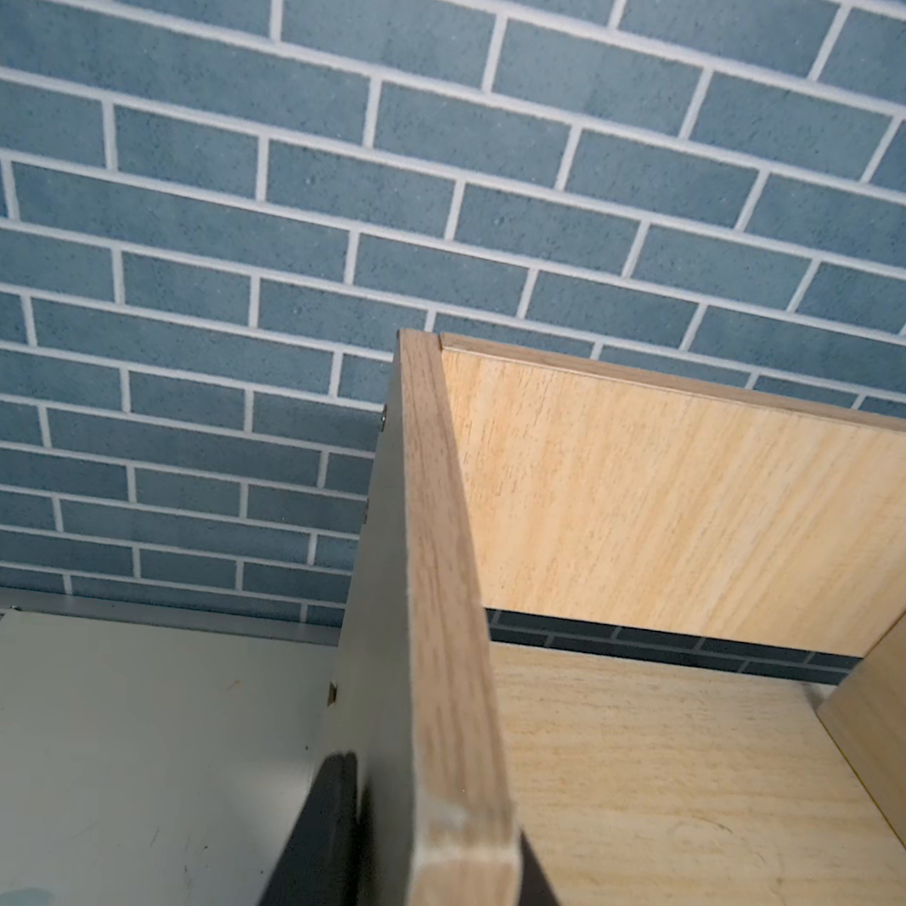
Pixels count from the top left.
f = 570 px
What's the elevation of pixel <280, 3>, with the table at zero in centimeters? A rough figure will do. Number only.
45
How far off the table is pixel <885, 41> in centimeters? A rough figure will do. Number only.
48
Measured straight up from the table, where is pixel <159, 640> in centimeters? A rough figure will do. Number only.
0
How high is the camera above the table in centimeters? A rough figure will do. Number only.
43
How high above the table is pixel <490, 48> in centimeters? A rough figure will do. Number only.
44
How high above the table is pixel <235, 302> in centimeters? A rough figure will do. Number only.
28
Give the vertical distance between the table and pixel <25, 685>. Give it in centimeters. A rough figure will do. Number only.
0
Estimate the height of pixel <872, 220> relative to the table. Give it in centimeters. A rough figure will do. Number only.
39
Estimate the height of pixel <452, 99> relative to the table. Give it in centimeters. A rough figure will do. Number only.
42
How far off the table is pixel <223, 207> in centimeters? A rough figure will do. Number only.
34
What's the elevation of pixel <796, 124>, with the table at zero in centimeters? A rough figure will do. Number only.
43
